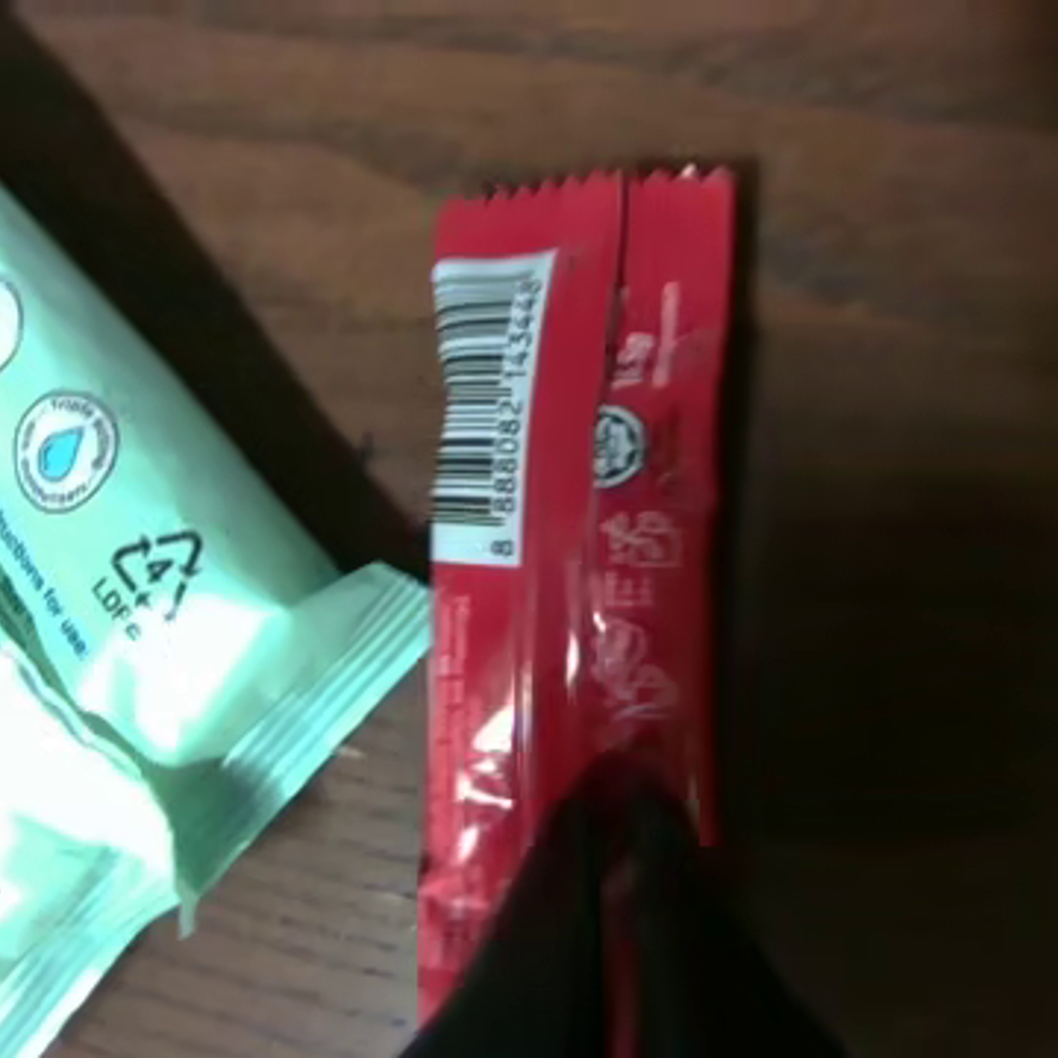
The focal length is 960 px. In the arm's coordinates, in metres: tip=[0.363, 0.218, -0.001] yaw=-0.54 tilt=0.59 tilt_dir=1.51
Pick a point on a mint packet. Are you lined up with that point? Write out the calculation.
Mint packet: pixel (66, 656)
Going straight down, the gripper lands at: (619, 853)
Offset right in the image ≈ -0.052 m
Offset up in the image ≈ 0.020 m
Image right, in the arm's axes = (cos(yaw), sin(yaw)) = (cos(-0.54), sin(-0.54)) = (0.858, -0.514)
Image up, in the arm's axes = (-sin(yaw), cos(yaw)) = (0.514, 0.858)
Move = offset right × image right + offset up × image up = -0.052 × (0.858, -0.514) + 0.020 × (0.514, 0.858) = (-0.034, 0.044) m
Target = tip + move = (0.363, 0.218) + (-0.034, 0.044) = (0.329, 0.262) m
Distance to move = √((-0.034)² + 0.044²) = 0.056 m
Lined up (within 0.02 m)? 0.056 ≥ 0.02, so no
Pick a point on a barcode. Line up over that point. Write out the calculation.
Barcode: pixel (492, 292)
Going straight down, the gripper lands at: (619, 853)
Offset right in the image ≈ -0.009 m
Offset up in the image ≈ 0.058 m
Image right, in the arm's axes = (cos(yaw), sin(yaw)) = (cos(-0.54), sin(-0.54)) = (0.858, -0.514)
Image up, in the arm's axes = (-sin(yaw), cos(yaw)) = (0.514, 0.858)
Move = offset right × image right + offset up × image up = -0.009 × (0.858, -0.514) + 0.058 × (0.514, 0.858) = (0.022, 0.054) m
Target = tip + move = (0.363, 0.218) + (0.022, 0.054) = (0.385, 0.272) m
Distance to move = √(0.022² + 0.054²) = 0.058 m
Lined up before the move (within 0.02 m)? 0.058 ≥ 0.02, so no
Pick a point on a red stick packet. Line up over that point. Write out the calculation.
Red stick packet: pixel (583, 263)
Going straight down, the gripper lands at: (619, 853)
Offset right in the image ≈ 0.000 m
Offset up in the image ≈ 0.061 m
Image right, in the arm's axes = (cos(yaw), sin(yaw)) = (cos(-0.54), sin(-0.54)) = (0.858, -0.514)
Image up, in the arm's axes = (-sin(yaw), cos(yaw)) = (0.514, 0.858)
Move = offset right × image right + offset up × image up = 0.000 × (0.858, -0.514) + 0.061 × (0.514, 0.858) = (0.031, 0.052) m
Target = tip + move = (0.363, 0.218) + (0.031, 0.052) = (0.394, 0.270) m
Distance to move = √(0.031² + 0.052²) = 0.061 m
Lined up before the move (within 0.02 m)? 0.061 ≥ 0.02, so no
